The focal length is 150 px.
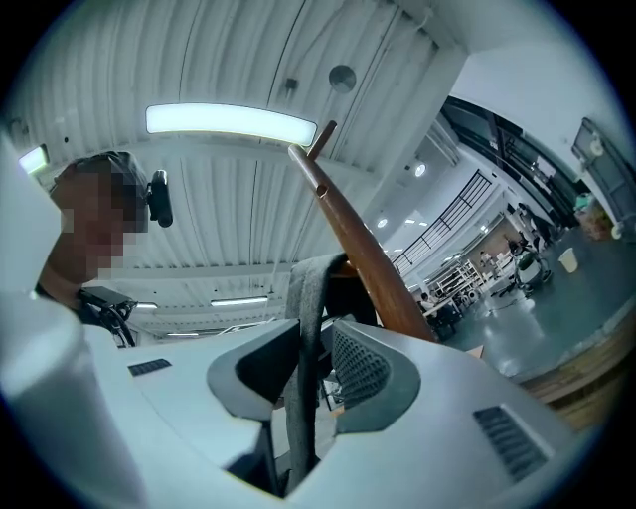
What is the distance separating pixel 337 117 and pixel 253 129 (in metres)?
0.826

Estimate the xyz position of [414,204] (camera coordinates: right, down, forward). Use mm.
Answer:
(3841, -1818, 5113)

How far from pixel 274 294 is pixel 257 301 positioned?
2.334 ft

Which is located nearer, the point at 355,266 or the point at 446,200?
the point at 355,266

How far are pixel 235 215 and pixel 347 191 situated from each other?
4.723 feet

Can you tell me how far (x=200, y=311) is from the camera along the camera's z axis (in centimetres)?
308.4

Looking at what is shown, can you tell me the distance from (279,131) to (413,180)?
5396 mm

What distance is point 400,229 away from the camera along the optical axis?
540.0cm

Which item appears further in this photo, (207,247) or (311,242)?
(311,242)

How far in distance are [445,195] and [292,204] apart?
5.939m

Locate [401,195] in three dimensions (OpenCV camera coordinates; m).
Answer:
(2.988, -1.940, 4.659)

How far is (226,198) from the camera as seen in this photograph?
4.684ft

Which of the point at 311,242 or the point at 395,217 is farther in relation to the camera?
the point at 395,217

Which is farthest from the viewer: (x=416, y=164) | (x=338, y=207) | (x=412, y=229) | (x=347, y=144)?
(x=412, y=229)

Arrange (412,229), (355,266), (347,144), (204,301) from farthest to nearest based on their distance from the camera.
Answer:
1. (412,229)
2. (204,301)
3. (347,144)
4. (355,266)

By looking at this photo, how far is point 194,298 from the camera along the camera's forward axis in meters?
2.731

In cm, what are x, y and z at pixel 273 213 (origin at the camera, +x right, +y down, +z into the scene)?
(-53.2, -47.2, 181.3)

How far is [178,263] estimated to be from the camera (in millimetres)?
1860

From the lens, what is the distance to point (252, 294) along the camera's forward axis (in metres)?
3.348

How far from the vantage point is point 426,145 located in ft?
11.964

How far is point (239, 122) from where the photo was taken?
74.1cm

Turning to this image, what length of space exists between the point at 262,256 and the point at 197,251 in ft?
3.312

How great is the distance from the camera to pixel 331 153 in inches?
56.15
